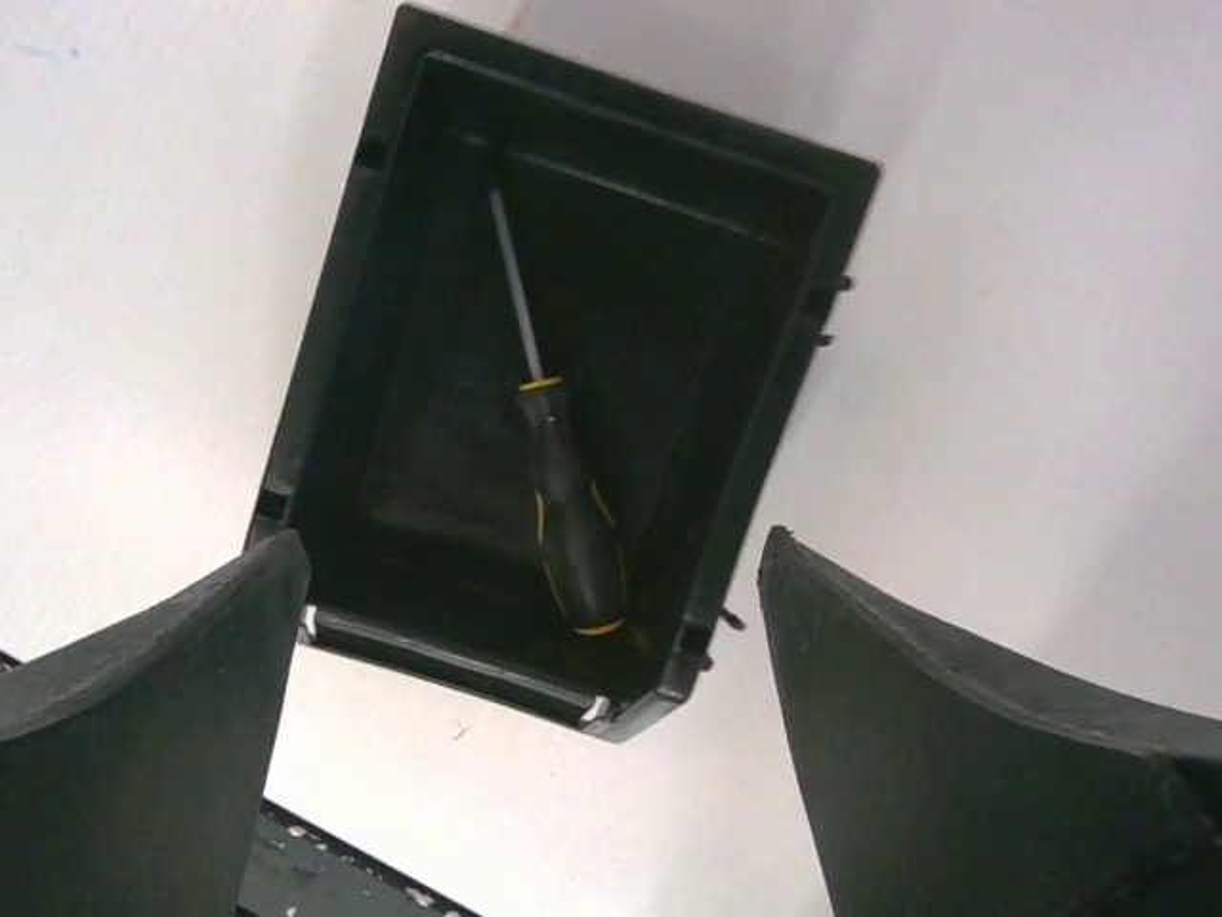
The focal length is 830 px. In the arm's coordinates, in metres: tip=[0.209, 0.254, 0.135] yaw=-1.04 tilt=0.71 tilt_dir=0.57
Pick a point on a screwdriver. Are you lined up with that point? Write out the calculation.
Screwdriver: at (566, 514)
Where the gripper would land if lowered straight down: (544, 453)
Gap right in the image: about 0.006 m
Gap up in the image: about -0.017 m
Image right, in the arm's axes = (cos(yaw), sin(yaw)) = (cos(-1.04), sin(-1.04)) = (0.506, -0.862)
Image up, in the arm's axes = (-sin(yaw), cos(yaw)) = (0.862, 0.506)
Move = gap right * image right + gap up * image up = 0.006 * (0.506, -0.862) + (-0.017) * (0.862, 0.506) = (-0.012, -0.014) m
Goal = tip + move = (0.209, 0.254) + (-0.012, -0.014) = (0.197, 0.240) m
Distance to move = sqrt((-0.012)^2 + (-0.014)^2) = 0.018 m
Lined up (within 0.02 m)? 0.018 < 0.02, so yes
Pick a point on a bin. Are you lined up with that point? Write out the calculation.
Bin: at (333, 344)
Where the gripper would land if lowered straight down: (544, 453)
Gap right in the image: about -0.051 m
Gap up in the image: about 0.035 m
Image right, in the arm's axes = (cos(yaw), sin(yaw)) = (cos(-1.04), sin(-1.04)) = (0.506, -0.862)
Image up, in the arm's axes = (-sin(yaw), cos(yaw)) = (0.862, 0.506)
Move = gap right * image right + gap up * image up = -0.051 * (0.506, -0.862) + 0.035 * (0.862, 0.506) = (0.004, 0.062) m
Goal = tip + move = (0.209, 0.254) + (0.004, 0.062) = (0.213, 0.316) m
Distance to move = sqrt(0.004^2 + 0.062^2) = 0.062 m
Lined up (within 0.02 m)? 0.062 >= 0.02, so no
